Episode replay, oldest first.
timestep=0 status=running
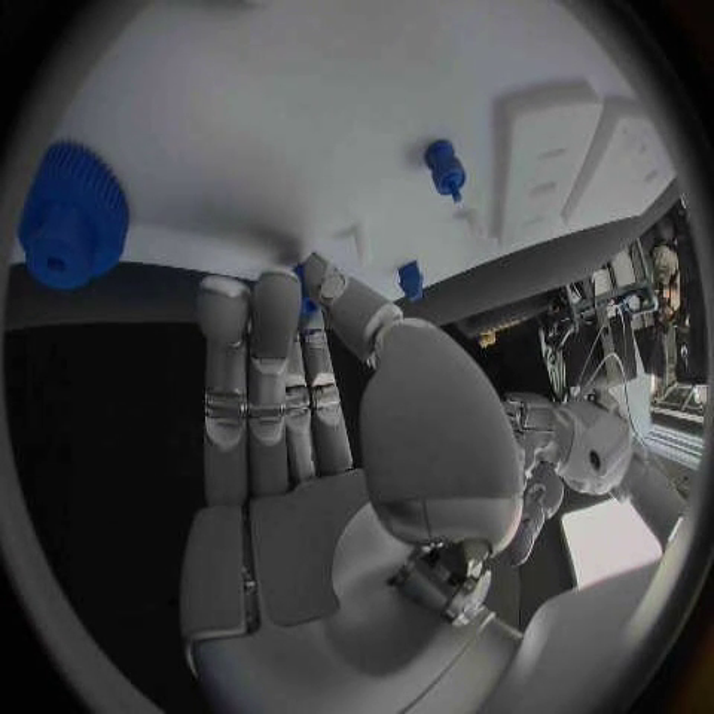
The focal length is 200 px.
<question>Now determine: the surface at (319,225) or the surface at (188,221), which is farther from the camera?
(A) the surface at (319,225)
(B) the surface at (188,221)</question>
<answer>(A)</answer>
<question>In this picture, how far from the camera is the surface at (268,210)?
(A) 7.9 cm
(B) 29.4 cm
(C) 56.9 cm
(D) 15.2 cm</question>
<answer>(A)</answer>
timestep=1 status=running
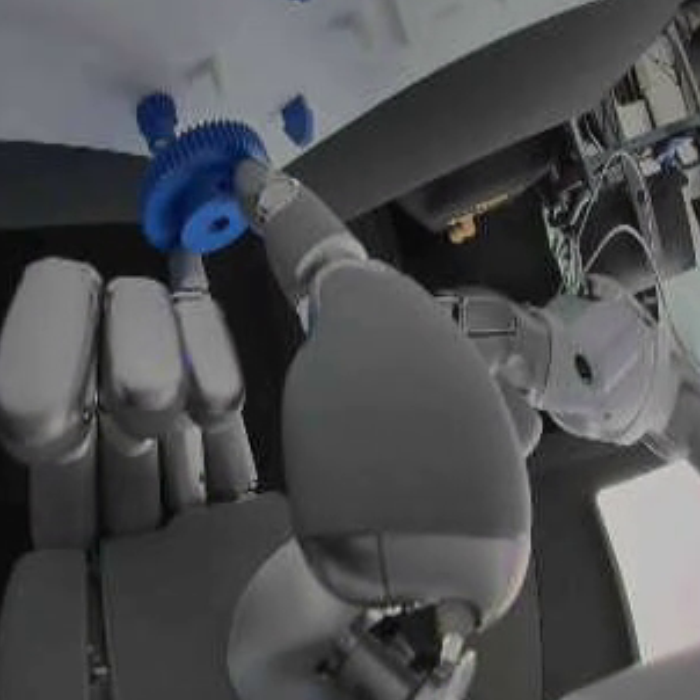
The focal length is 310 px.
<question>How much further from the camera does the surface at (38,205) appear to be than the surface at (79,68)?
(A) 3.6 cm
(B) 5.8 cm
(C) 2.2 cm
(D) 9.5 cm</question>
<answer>(B)</answer>
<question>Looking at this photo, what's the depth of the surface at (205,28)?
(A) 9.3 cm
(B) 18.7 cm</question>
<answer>(A)</answer>
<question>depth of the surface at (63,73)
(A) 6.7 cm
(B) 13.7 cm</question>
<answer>(A)</answer>
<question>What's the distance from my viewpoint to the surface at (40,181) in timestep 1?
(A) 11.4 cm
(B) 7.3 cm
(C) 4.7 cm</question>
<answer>(A)</answer>
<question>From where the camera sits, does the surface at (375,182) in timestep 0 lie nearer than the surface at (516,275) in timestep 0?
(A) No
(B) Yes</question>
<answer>(B)</answer>
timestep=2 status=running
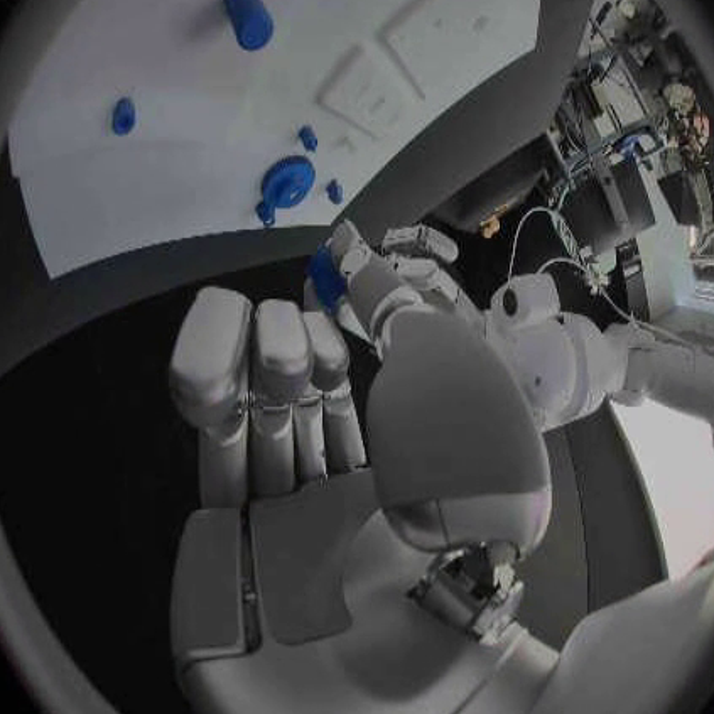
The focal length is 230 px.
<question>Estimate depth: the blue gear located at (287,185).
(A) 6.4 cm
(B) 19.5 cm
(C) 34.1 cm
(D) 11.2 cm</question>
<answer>(B)</answer>
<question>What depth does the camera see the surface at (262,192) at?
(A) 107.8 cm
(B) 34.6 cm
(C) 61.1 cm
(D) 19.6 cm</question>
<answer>(D)</answer>
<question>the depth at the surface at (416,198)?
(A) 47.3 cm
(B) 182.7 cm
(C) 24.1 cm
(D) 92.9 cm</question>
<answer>(A)</answer>
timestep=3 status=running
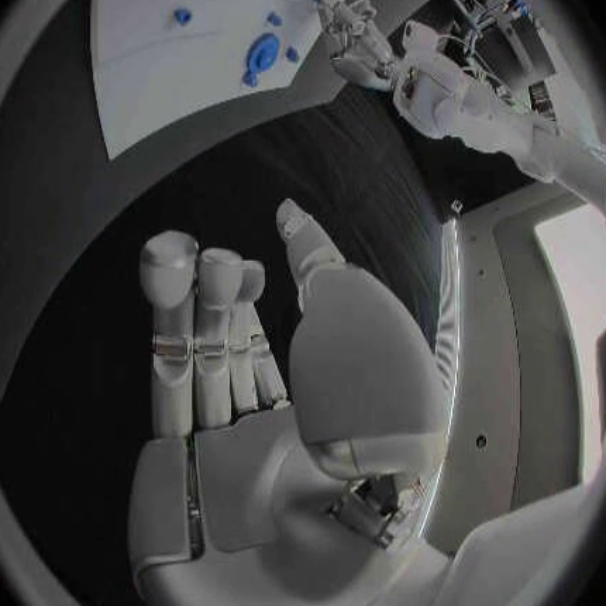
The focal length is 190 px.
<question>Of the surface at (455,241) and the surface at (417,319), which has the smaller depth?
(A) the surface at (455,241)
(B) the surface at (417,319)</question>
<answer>(B)</answer>
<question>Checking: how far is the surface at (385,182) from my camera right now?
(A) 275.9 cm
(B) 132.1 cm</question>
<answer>(B)</answer>
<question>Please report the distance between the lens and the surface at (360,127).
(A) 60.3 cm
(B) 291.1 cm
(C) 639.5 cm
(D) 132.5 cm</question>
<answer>(D)</answer>
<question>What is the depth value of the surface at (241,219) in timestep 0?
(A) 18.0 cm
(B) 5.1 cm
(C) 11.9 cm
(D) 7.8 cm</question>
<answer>(D)</answer>
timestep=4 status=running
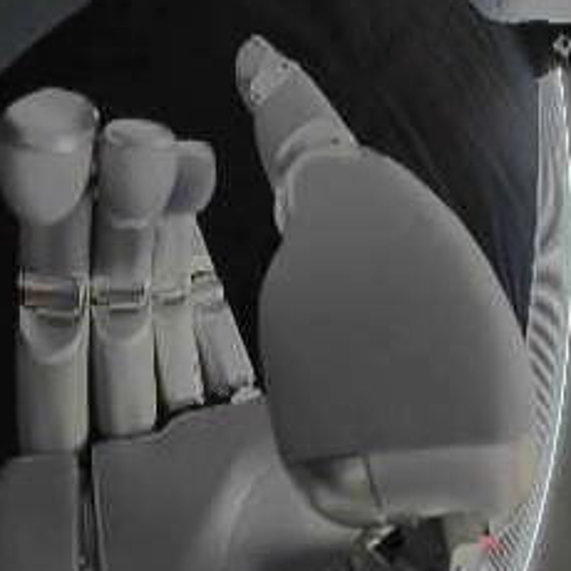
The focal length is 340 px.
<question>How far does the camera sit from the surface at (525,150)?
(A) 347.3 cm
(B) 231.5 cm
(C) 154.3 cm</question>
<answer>(C)</answer>
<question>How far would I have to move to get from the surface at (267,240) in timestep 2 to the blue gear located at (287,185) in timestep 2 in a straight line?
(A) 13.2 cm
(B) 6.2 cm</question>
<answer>(A)</answer>
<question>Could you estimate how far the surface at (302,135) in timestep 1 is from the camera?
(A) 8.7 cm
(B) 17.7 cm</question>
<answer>(B)</answer>
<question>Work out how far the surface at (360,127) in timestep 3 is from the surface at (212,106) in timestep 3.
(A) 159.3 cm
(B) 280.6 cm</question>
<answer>(A)</answer>
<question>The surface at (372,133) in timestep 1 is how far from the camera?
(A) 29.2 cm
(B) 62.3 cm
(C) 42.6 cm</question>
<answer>(A)</answer>
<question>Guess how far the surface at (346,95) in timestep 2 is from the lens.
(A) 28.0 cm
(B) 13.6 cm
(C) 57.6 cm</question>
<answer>(B)</answer>
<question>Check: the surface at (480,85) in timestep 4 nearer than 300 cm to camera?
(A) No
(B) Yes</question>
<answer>(B)</answer>
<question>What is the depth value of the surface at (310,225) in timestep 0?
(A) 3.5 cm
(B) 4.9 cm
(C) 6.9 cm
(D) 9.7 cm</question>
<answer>(D)</answer>
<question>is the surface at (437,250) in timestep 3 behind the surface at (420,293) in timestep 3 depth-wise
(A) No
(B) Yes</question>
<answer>(B)</answer>
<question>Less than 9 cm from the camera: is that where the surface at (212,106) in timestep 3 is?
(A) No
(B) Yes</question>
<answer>(A)</answer>
